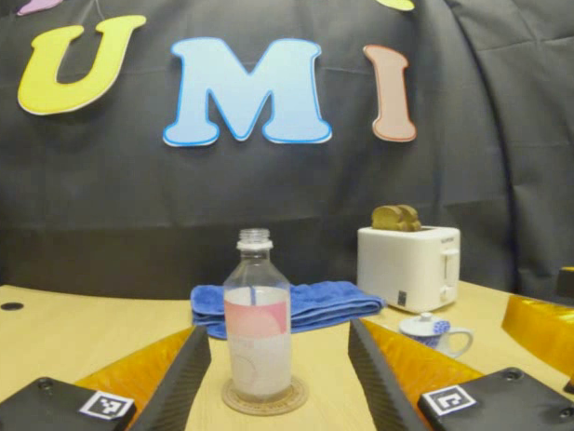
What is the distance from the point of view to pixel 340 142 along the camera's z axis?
685 mm

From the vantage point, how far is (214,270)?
63.0 cm

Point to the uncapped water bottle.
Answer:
(257, 328)

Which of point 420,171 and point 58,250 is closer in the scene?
point 58,250

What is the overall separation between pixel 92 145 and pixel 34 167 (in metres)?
0.178

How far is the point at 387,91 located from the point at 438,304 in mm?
618

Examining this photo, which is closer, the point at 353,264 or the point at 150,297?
the point at 150,297

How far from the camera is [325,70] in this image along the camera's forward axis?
67.8 cm

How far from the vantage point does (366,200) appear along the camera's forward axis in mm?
705

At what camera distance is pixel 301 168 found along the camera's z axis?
2.174 feet

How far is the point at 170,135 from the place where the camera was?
0.593 m

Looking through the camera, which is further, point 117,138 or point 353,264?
point 353,264

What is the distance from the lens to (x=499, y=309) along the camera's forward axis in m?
0.441

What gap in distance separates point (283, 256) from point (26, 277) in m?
0.670

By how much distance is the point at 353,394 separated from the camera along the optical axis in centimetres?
27.1

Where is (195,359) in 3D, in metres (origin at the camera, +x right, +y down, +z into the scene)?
(-0.039, 0.074, 0.115)

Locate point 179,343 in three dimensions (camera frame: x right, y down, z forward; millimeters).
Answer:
(-49, 68, 120)

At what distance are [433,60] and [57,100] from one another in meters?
1.115
